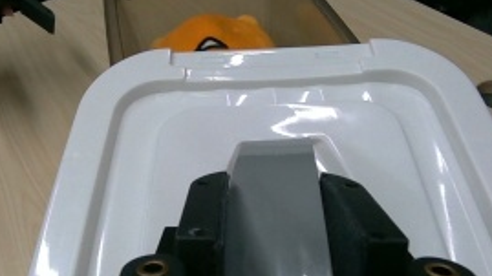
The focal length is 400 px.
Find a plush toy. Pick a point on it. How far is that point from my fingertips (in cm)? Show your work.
Where the fingertips would meet: at (265, 198), depth ≈ 11.2 cm
Plush toy: at (211, 31), depth ≈ 33.5 cm
Forward = object depth − fingertip depth = 33.5 − 11.2 = 22.3 cm
Right of the fingertips ≈ -2.8 cm
Down from the fingertips ≈ -12.8 cm
Straight-line distance = √(forward² + right² + down²) = √(22.3² + (-2.8)² + (-12.8)²) = 25.9 cm
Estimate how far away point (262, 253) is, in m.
0.082
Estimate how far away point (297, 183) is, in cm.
9.3
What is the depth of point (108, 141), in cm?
16.0
